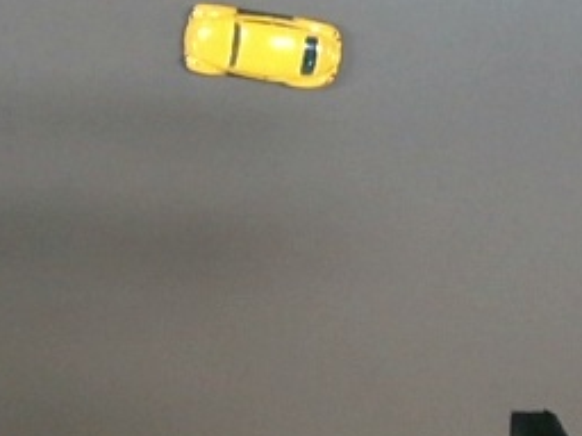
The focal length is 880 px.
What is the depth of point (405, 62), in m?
0.61
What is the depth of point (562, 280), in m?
0.63
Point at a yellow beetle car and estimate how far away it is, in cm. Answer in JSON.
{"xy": [233, 42], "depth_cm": 58.7}
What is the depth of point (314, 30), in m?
0.59
